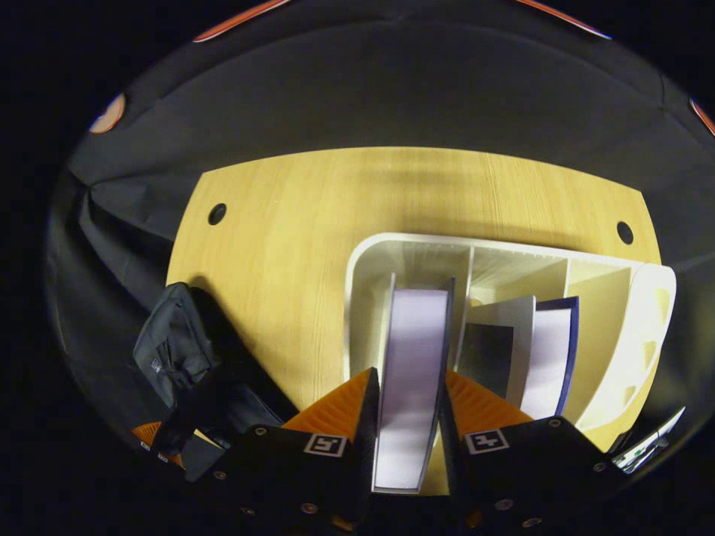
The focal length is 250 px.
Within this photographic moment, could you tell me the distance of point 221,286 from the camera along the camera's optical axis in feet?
1.34

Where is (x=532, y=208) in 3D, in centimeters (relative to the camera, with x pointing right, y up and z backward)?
(27.7, 11.3, -30.7)

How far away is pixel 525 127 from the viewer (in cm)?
23.1

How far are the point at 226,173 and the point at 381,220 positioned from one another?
0.40 meters

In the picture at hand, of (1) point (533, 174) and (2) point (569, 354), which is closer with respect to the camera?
(2) point (569, 354)

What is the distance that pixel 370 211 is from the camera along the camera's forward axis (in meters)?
0.37

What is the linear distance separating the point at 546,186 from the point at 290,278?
47.2 centimetres

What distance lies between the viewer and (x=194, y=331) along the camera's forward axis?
0.31 m

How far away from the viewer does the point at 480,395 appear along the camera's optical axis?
0.312 ft

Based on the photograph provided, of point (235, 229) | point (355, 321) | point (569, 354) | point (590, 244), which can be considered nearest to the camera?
point (569, 354)

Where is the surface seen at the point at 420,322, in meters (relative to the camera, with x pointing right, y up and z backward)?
(0.034, -0.035, -0.129)

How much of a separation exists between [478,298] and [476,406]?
0.771 ft

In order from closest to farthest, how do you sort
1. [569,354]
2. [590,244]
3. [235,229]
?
[569,354] < [590,244] < [235,229]

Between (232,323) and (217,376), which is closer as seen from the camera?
(217,376)

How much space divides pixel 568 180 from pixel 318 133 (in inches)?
18.28

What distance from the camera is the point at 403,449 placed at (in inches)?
4.31

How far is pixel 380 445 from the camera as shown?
11.3 centimetres

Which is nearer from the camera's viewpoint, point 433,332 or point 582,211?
point 433,332

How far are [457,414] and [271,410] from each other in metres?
0.32

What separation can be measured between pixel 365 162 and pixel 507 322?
37.2 centimetres

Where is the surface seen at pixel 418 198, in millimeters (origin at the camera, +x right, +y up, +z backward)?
(92, 124, -354)

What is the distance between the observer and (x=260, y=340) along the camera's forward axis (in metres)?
0.37

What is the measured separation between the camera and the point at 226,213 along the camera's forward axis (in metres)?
0.44
